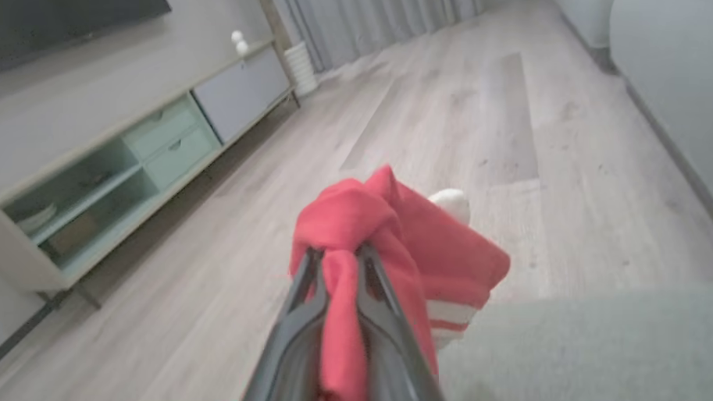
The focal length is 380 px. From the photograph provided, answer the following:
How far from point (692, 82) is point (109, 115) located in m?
2.21

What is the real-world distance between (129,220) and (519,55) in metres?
1.97

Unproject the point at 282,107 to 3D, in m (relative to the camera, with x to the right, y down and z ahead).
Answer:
(-0.595, -0.747, 3.079)

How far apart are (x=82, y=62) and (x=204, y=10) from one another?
105.9 cm

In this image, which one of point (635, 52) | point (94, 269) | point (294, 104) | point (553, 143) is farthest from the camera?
point (294, 104)

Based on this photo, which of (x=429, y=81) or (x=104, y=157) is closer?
(x=104, y=157)

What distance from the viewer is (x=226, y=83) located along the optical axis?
213.8cm

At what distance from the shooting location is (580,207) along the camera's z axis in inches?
35.37

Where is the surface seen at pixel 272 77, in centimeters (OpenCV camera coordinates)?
(-56.2, -81.8, 256.0)

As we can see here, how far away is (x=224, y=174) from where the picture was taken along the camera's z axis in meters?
2.16

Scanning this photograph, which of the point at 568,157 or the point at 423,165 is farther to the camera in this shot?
the point at 423,165

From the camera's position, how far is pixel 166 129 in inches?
68.19

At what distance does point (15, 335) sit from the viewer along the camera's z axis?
138.1 cm

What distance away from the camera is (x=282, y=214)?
146.4 centimetres

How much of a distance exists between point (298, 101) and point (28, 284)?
6.579ft

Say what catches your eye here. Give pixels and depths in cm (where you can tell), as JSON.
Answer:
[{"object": "garment", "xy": [401, 237]}, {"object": "low TV cabinet", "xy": [113, 182], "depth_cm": 150.6}]

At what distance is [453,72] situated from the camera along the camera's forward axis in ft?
6.99

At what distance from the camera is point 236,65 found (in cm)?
223.7
